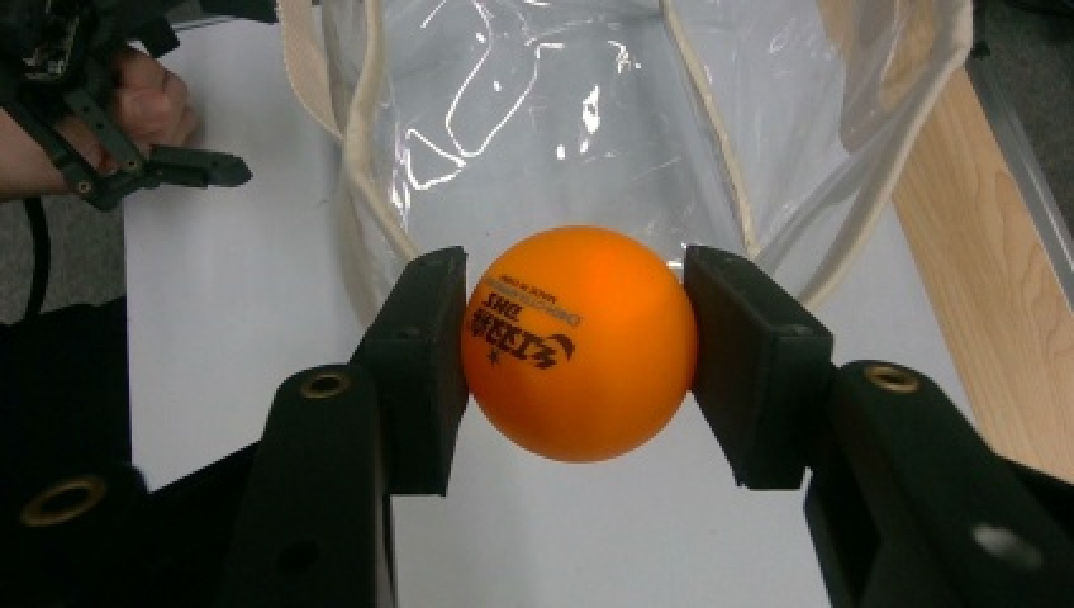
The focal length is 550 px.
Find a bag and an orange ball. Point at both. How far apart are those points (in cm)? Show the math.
Bag: at (685, 122), depth ≈ 36.7 cm
Orange ball: at (578, 333), depth ≈ 8.8 cm
Offset in the image plane ≈ 15.6 cm
Depth offset = 36.7 - 8.8 = 27.9 cm
Total distance = √(offset in the image plane² + depth offset²) = √(15.6² + 27.9²) = 32.0 cm
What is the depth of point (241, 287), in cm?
35.0
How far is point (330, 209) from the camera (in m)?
0.360
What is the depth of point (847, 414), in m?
0.069
